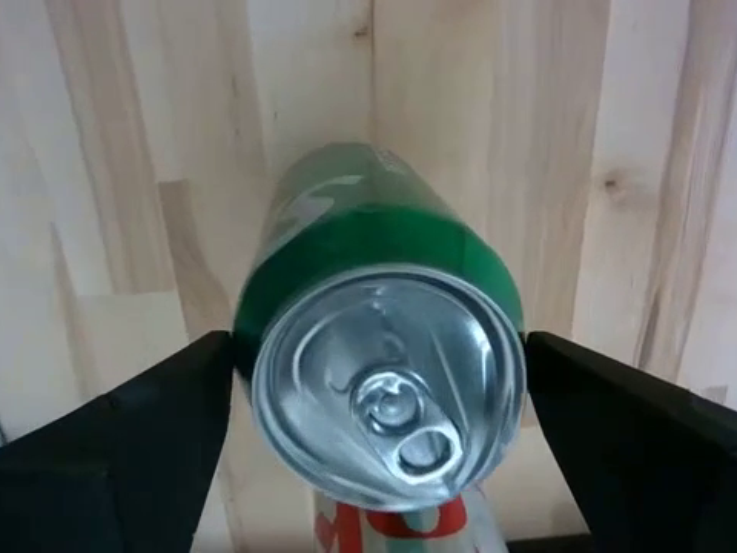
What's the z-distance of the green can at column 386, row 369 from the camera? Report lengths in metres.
0.091

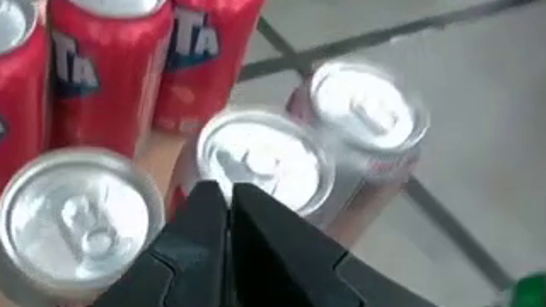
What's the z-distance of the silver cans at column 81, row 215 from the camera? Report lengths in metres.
0.176

